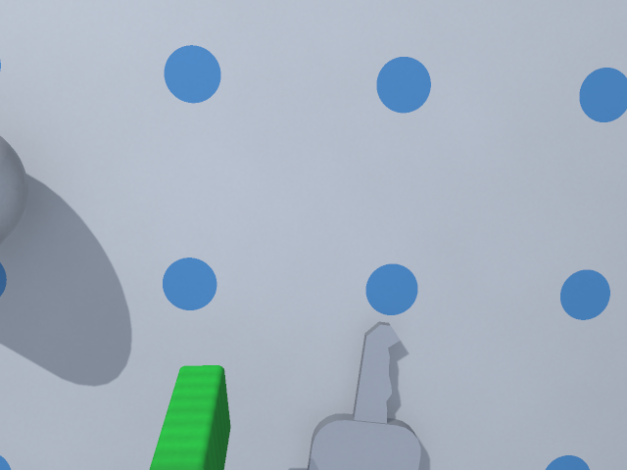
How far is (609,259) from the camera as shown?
0.123 m

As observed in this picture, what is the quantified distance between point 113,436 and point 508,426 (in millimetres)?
91

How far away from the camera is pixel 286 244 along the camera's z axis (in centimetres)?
11.9

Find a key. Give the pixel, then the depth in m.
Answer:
(367,420), 0.122 m

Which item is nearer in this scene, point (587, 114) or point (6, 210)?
point (6, 210)

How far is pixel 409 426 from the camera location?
0.412ft

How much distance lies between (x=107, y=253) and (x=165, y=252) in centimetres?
1.2

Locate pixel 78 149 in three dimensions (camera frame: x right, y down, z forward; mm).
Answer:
(-49, -18, 114)

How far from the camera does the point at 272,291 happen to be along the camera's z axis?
120 millimetres

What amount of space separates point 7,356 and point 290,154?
76mm

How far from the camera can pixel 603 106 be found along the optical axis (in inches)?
4.69

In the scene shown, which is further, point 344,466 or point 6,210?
point 344,466

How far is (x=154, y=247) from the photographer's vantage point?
11.7 centimetres

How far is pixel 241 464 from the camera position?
0.124 metres

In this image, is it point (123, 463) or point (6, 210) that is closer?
point (6, 210)

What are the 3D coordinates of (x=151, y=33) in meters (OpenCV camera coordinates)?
(-0.034, -0.042, 0.112)

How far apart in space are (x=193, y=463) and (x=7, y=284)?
0.215 feet

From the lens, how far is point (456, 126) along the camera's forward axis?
118mm
